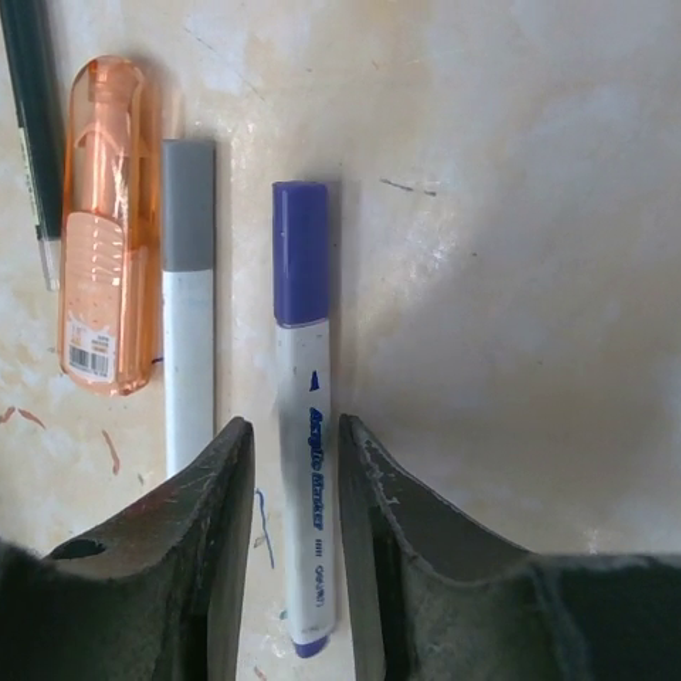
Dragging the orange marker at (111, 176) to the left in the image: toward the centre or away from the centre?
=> away from the centre
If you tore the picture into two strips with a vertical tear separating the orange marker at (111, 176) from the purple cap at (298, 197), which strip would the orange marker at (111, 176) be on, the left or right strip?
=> left
